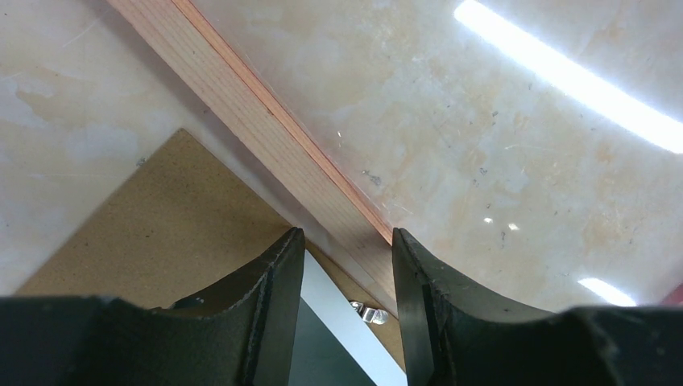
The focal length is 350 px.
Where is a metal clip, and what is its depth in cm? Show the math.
Location: (373, 315)
Endpoints: (354, 309), (387, 320)
Size in the image = √((387 − 354)² + (320 − 309)²) = 35 px
Real size ≈ 1.9 cm
Distance from the camera = focal length × real size ÷ size in the image = 350 × 1.9 ÷ 35 = 19.0 cm
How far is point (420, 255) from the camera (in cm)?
11.1
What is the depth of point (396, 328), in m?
0.184
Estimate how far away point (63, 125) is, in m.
0.131
